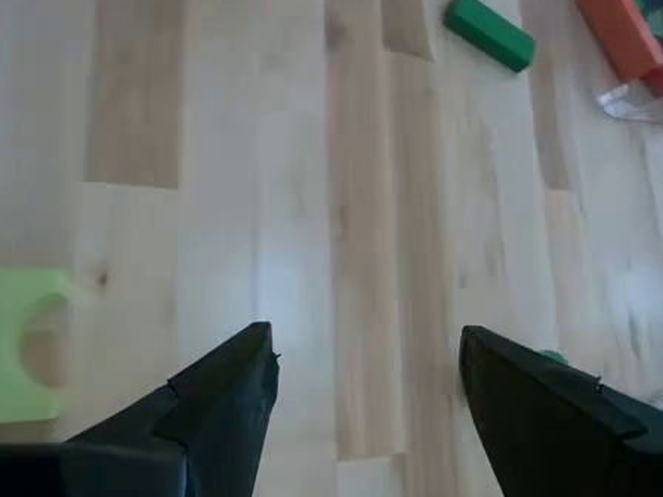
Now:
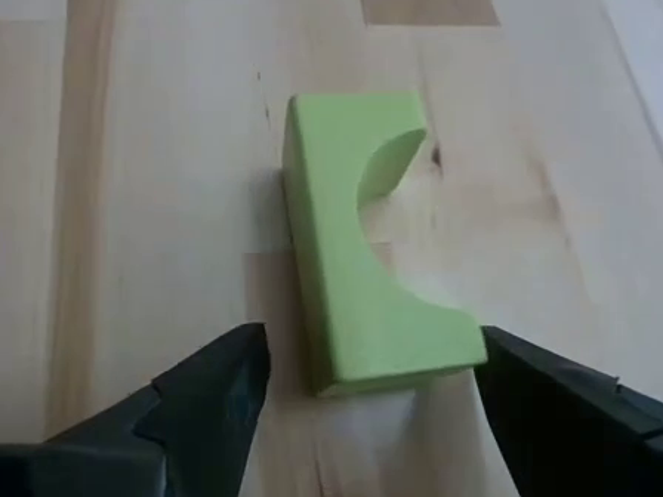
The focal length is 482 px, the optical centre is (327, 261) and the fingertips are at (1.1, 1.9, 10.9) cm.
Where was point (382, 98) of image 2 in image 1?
[40, 274]
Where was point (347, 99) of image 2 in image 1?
[18, 275]
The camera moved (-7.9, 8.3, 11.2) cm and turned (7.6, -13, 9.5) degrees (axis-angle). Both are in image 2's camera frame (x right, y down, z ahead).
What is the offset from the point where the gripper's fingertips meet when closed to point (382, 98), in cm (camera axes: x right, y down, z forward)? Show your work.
Match in image 1: (40, 274)
Lens distortion: small
Corrected for the turn = (40, 274) rotated by (-7.6, 13, -9.5) degrees = (179, 369)
Disparity in y = 369 - 98 = 271 px
Pixels from centre = 369 - 261 = 108 px
Depth = (focal length * move down - pixels from centre * move ahead) / disparity = (482 * 8.3 - 108 * 11.2) / 271 = (4000.6 - 1209.6) / 271 = 2791 / 271 = 10.3 cm
Right of the camera = (x - centre x) * depth / focal length = (382 - 327) * 10.3 / 482 = 1.2 cm
Down from the camera = (y - centre y) * depth / focal length = (98 - 261) * 10.3 / 482 = -3.5 cm
From the fingertips = (right, down, depth) - fingertips = (1.2, -3.5, 10.3) - (1.1, 1.9, 10.9) = (0.1, -5.4, -0.6) cm
Between the fingers? no
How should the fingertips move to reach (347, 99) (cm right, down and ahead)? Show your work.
Match in image 1: (18, 275)
Lens distortion: small
Corrected for the turn = (18, 275) rotated by (-7.6, 13, -9.5) degrees = (161, 373)
Disparity in y = 373 - 99 = 274 px
Pixels from centre = 373 - 261 = 112 px
Depth = (focal length * move down - pixels from centre * move ahead) / disparity = (482 * 8.3 - 112 * 11.2) / 274 = (4000.6 - 1254.4) / 274 = 2746.2 / 274 = 10.0 cm
Right of the camera = (x - centre x) * depth / focal length = (347 - 327) * 10.0 / 482 = 0.4 cm
Down from the camera = (y - centre y) * depth / focal length = (99 - 261) * 10.0 / 482 = -3.4 cm
From the fingertips = (right, down, depth) - fingertips = (0.4, -3.4, 10.0) - (1.1, 1.9, 10.9) = (-0.7, -5.3, -0.9) cm
Between the fingers? no
